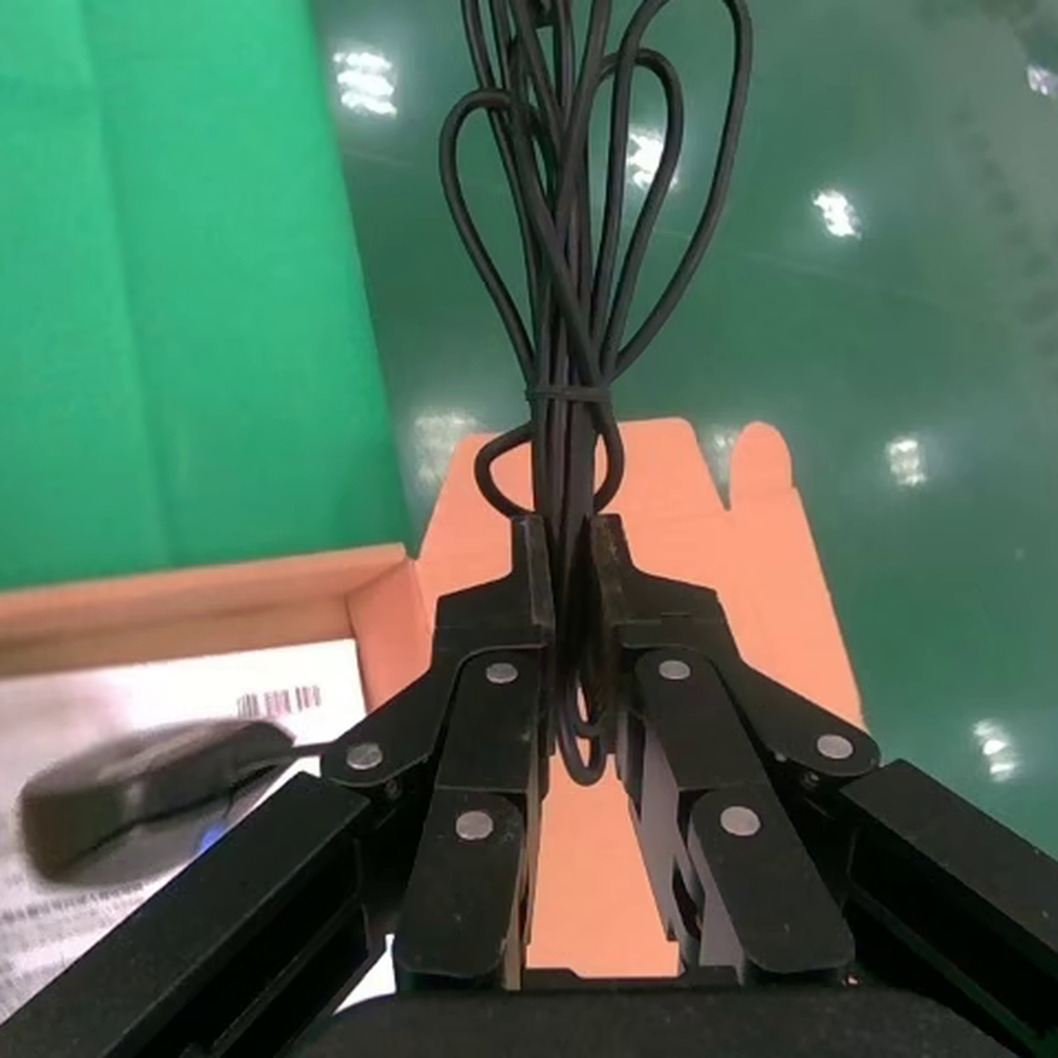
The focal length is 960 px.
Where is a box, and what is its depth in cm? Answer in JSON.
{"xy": [362, 594], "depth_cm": 36.5}
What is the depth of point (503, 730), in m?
0.10
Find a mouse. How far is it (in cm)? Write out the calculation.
Pixel: (122, 805)
Edges: (22, 834), (281, 769)
Size in the image = √((281 - 22)² + (834 - 769)²) = 267 px
True size ≈ 8.0 cm
Depth = focal length × true size / size in the image = 960 × 8.0 / 267 = 28.8 cm
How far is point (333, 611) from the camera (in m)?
0.37
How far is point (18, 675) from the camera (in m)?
0.31
